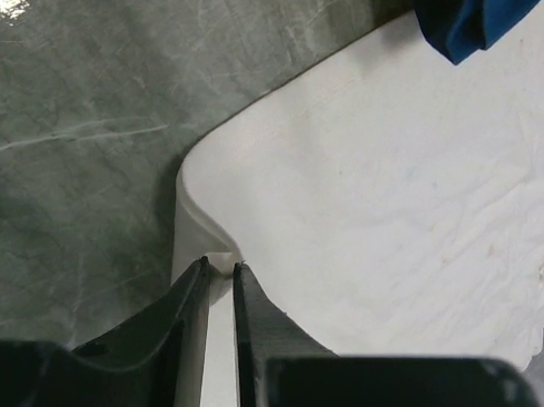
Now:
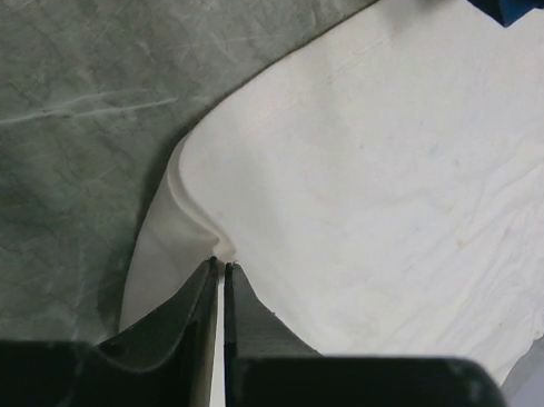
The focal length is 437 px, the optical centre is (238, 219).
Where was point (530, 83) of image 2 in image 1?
[498, 115]
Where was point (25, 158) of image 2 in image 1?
[35, 175]
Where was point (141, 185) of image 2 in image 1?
[136, 201]
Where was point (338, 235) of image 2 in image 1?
[320, 252]
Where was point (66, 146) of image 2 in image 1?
[70, 165]
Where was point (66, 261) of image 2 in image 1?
[67, 268]
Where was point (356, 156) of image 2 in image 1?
[334, 179]
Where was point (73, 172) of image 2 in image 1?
[76, 188]
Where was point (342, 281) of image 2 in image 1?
[325, 298]
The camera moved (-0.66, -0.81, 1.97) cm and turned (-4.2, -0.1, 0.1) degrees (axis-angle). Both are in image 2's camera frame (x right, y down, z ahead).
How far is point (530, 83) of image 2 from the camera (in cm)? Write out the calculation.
Same point in image 1: (498, 115)
Lens distortion: small
Corrected for the turn = (498, 115) rotated by (4.2, 0.1, -0.1) degrees = (504, 80)
Shift in x = 504 − 530 = -26 px
Pixels from centre = 504 − 238 = 266 px
Depth = (focal length × move right − pixels from centre × move ahead) / shift = (437 × (-0.66) − 266 × 1.97) / (-26) = (-288.42 − 524.02) / (-26) = -812.44 / (-26) = 31.2 cm
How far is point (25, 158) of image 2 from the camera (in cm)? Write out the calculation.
Same point in image 1: (35, 175)
Lens distortion: small
Corrected for the turn = (35, 175) rotated by (4.2, 0.1, -0.1) degrees = (34, 143)
Shift in y = 143 − 158 = -15 px
Pixels from centre = 143 − 219 = -76 px
Depth = (focal length × move down − pixels from centre × move ahead) / shift = (437 × (-0.81) − (-76) × 1.97) / (-15) = (-353.97 − (-149.72)) / (-15) = -204.25 / (-15) = 13.6 cm
